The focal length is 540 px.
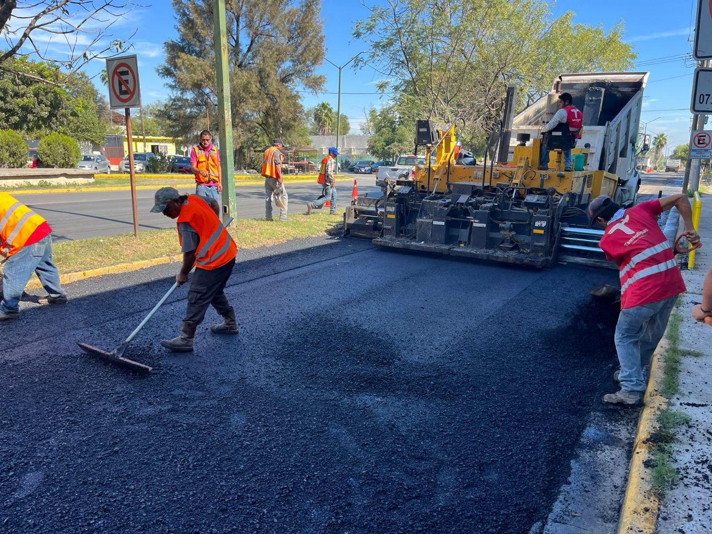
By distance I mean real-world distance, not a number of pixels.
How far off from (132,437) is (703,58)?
14.8ft

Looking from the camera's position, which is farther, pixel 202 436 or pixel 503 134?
pixel 503 134

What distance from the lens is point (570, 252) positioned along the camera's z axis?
8.27 metres

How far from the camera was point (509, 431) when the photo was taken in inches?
136

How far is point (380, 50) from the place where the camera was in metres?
13.6

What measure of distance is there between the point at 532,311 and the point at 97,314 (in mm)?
4590

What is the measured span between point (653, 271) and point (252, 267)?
5.38m

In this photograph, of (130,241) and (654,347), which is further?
(130,241)

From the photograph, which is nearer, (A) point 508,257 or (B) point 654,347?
(B) point 654,347

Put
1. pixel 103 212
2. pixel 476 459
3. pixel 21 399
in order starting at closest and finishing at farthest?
pixel 476 459, pixel 21 399, pixel 103 212

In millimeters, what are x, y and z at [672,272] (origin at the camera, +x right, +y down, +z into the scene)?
(2125, 35, 3633)

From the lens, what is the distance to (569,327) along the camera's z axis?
215 inches

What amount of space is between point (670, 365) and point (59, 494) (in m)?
4.17

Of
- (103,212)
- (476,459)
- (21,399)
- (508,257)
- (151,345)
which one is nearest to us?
(476,459)

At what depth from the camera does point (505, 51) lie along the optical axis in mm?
14492

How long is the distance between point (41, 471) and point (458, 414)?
8.21 feet

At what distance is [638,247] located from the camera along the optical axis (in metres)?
3.65

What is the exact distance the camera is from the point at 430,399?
3.88m

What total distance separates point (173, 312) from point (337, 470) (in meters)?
3.23

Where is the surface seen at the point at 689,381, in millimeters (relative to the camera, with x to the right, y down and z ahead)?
(2381, 820, 3867)

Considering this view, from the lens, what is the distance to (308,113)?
39.3 metres

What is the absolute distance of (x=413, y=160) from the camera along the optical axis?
22875mm

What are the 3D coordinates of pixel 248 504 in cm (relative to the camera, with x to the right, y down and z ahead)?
(-54, 119, 271)
